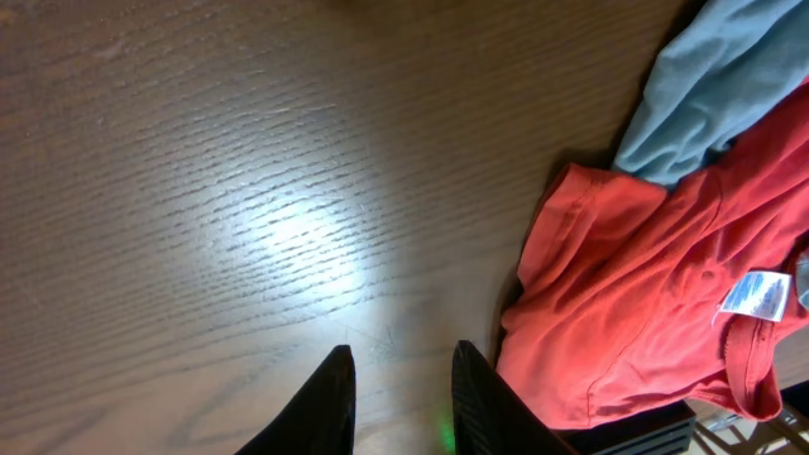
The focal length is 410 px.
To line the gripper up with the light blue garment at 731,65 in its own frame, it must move 61 mm up.
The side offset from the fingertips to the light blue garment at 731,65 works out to 155 mm right.
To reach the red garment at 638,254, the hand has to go right.
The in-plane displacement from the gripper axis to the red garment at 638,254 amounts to 123 mm right and 30 mm down.
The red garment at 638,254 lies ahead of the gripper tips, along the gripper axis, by 115 mm.
